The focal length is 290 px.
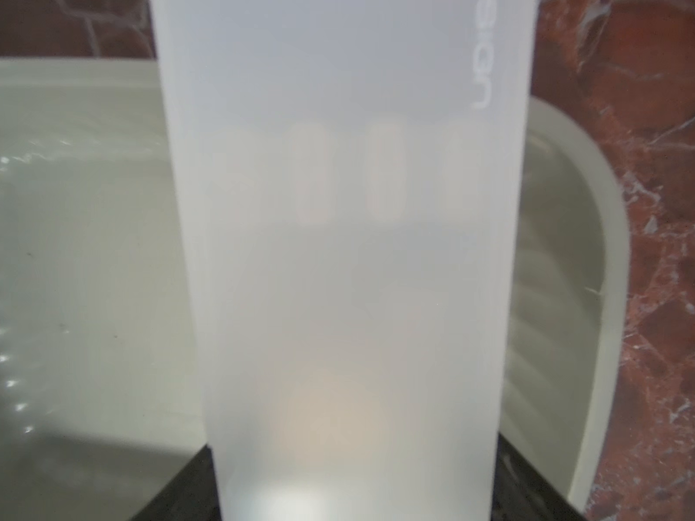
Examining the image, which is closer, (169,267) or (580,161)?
(580,161)

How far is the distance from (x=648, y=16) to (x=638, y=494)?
26.1 cm

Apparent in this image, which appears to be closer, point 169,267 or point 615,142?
point 615,142

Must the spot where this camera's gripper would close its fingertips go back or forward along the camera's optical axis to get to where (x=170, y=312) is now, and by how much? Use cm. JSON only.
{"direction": "forward", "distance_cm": 9.5}

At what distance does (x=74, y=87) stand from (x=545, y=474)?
0.803 ft

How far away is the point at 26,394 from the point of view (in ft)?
0.713

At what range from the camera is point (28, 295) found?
0.198m

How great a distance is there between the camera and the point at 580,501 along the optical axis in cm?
12.0

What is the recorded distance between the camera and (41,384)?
0.213 meters

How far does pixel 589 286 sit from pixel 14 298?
324 millimetres

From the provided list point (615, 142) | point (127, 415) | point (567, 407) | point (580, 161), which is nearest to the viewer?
point (580, 161)

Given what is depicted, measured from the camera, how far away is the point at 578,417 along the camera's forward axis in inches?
4.58

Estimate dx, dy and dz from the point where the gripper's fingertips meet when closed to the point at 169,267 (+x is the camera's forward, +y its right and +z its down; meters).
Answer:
(0.089, -0.113, -0.047)

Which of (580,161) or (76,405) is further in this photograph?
(76,405)

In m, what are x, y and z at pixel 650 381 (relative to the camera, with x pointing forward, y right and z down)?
(0.170, 0.183, 0.068)

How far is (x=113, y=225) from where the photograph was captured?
7.14 inches

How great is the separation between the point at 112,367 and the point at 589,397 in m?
0.271

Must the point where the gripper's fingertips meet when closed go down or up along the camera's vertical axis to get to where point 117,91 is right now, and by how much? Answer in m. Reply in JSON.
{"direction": "up", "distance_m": 0.108}

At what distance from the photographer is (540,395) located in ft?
0.466

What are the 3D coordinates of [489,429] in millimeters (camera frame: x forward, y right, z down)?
(70, 34, 38)

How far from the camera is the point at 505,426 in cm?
17.0

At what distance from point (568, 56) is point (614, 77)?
2.5 centimetres

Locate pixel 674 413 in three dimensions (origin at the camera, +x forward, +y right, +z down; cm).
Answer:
(17.2, 20.0, 8.7)

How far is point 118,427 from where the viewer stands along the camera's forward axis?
215mm

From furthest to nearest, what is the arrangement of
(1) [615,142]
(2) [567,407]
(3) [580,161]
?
1. (1) [615,142]
2. (2) [567,407]
3. (3) [580,161]

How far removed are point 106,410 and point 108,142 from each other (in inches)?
6.74

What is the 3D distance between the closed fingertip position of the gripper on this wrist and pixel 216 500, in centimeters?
4.2
